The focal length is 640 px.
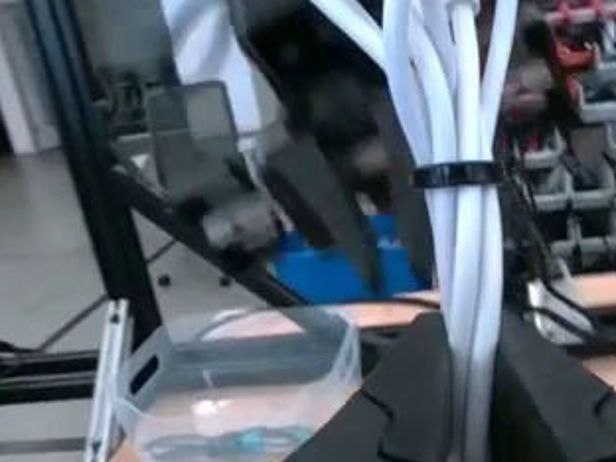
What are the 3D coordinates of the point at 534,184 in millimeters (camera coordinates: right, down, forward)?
(767, -158, 2071)

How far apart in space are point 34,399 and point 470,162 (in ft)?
2.412

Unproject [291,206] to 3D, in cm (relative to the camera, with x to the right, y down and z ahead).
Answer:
(-0.6, -1.1, 28.2)

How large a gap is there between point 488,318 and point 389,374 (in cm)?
2.1

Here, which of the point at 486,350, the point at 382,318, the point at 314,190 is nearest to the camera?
the point at 486,350

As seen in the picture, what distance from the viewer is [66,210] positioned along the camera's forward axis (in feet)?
17.317

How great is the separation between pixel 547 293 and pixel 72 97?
0.474m

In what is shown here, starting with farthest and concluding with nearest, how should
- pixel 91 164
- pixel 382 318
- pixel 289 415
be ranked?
pixel 382 318 > pixel 91 164 > pixel 289 415

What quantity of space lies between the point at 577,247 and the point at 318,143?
78.60 inches

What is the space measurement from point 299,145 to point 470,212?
18.3 centimetres

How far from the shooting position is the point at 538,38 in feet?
0.843

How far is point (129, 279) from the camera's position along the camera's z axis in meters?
0.638

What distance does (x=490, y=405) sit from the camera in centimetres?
8.5

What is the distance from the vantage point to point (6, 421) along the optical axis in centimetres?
244.4

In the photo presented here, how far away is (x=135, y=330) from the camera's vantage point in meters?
0.650

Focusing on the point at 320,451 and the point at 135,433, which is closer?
the point at 320,451

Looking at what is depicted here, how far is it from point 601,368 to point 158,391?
0.415 meters

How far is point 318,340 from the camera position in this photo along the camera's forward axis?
2.023ft

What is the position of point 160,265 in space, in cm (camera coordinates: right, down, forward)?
(-81.0, 19.4, 373.0)

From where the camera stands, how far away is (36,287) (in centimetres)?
377.1

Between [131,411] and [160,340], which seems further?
[160,340]

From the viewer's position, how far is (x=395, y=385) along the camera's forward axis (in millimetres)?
75

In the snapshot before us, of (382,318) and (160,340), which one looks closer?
(160,340)
